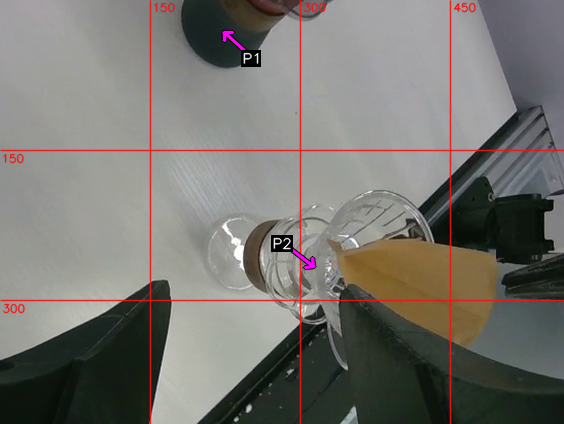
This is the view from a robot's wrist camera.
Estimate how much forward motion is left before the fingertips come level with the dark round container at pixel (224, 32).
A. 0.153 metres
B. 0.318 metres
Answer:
B
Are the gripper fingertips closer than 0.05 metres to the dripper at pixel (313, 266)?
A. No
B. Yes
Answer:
A
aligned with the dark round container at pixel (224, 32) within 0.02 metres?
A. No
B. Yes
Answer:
A
